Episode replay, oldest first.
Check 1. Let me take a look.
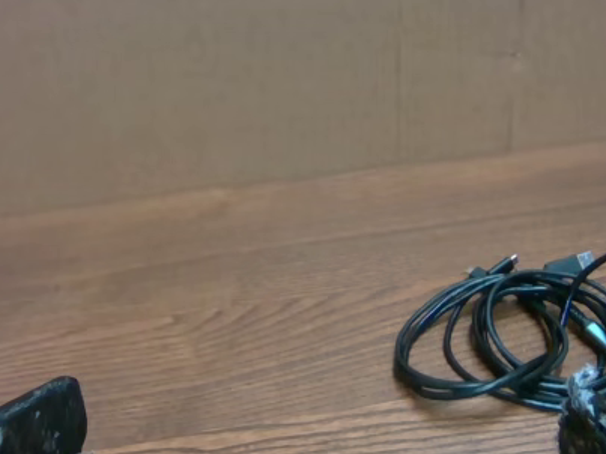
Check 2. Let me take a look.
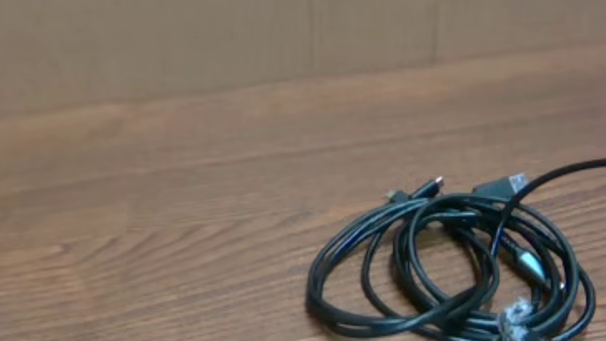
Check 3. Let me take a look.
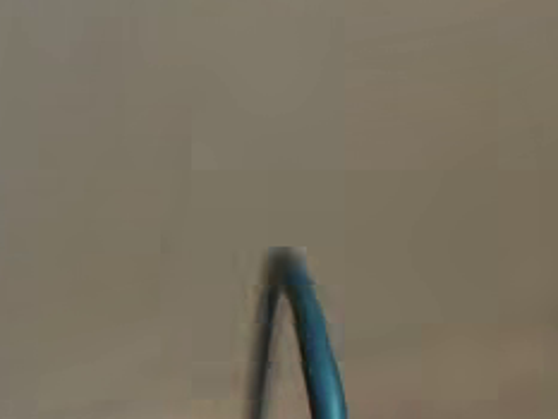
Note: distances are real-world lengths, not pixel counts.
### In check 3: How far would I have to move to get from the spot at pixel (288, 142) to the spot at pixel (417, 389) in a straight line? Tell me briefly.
About 38.1 centimetres, straight-line.

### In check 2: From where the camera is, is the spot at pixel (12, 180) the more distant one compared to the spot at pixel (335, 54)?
no

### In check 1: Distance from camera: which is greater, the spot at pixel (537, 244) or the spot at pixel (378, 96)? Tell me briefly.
The spot at pixel (378, 96) is deeper.

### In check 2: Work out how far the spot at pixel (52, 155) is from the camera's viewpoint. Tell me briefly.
Approximately 49.7 centimetres.

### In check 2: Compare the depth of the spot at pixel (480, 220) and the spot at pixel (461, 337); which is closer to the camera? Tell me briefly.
That would be the spot at pixel (461, 337).

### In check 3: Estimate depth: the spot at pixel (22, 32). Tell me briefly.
42.3 centimetres.

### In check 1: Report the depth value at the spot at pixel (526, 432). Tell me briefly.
Roughly 26.9 centimetres from the viewpoint.

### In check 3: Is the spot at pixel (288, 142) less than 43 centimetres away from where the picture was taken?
no

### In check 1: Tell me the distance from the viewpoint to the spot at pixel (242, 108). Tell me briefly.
It's 58.9 centimetres away.

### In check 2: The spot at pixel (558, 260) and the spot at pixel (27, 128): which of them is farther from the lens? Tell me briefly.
That would be the spot at pixel (27, 128).

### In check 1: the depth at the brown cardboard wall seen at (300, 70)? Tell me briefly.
Approximately 57.3 centimetres.

